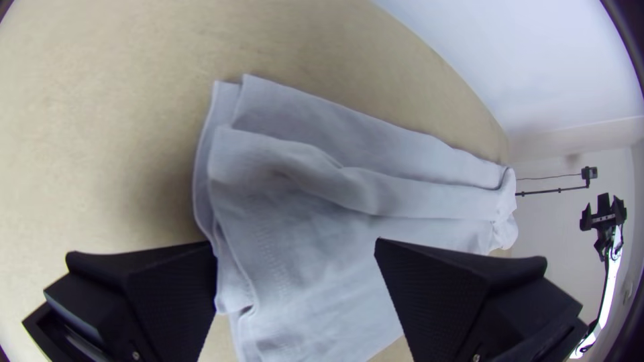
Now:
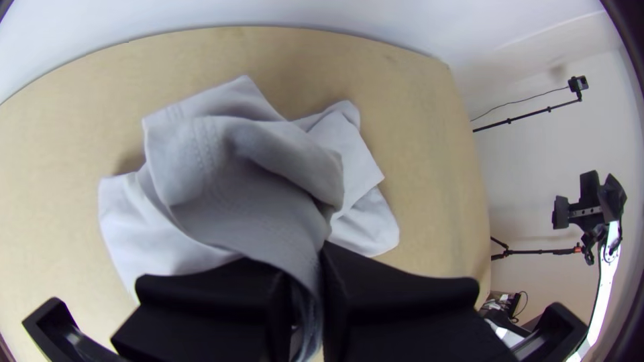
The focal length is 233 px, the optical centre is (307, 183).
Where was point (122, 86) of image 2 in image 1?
[382, 39]
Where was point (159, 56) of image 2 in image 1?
[406, 39]
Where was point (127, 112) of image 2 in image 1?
[392, 71]
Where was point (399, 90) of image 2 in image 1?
[495, 150]
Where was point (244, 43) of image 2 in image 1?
[447, 71]
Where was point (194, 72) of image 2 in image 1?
[430, 75]
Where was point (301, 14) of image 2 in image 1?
[465, 66]
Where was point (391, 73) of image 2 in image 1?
[493, 135]
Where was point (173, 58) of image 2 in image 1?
[415, 50]
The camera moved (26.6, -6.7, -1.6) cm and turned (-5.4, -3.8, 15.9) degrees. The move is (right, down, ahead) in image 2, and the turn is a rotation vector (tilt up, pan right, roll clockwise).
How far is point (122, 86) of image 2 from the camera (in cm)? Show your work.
In image 1: (382, 39)
Lens distortion: too large to triangulate
Estimated depth ≈ 19.3 cm
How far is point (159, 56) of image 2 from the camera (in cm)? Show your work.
In image 1: (406, 39)
Lens distortion: too large to triangulate
Estimated depth ≈ 21.6 cm
